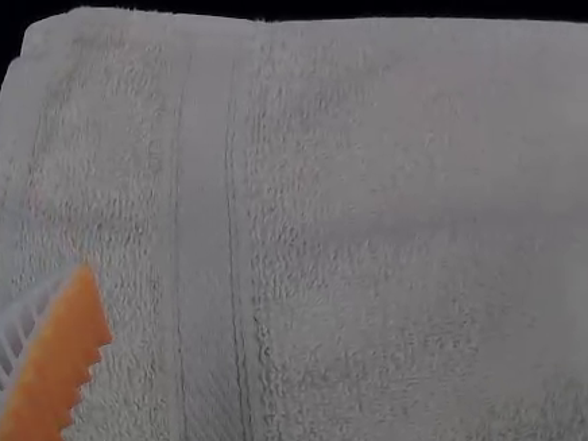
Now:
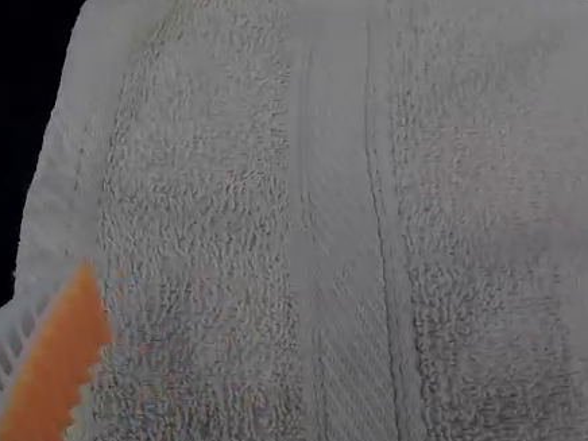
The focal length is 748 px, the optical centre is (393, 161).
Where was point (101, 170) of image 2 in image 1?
[22, 191]
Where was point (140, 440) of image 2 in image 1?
hidden
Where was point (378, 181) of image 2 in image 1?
[230, 188]
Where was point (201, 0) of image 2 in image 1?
[99, 54]
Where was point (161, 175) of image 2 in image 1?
[64, 193]
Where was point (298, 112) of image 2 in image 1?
[169, 138]
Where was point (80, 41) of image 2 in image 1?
[8, 93]
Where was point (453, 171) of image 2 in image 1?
[294, 177]
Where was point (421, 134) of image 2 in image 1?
[268, 148]
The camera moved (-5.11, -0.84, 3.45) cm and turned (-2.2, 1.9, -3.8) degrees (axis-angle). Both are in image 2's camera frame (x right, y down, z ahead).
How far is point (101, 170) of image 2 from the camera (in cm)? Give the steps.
In image 1: (22, 191)
Lens distortion: too large to triangulate
Depth ≈ 16.0 cm
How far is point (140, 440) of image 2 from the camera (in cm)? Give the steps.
In image 1: hidden, so can't triangulate
Depth ≈ 13.5 cm
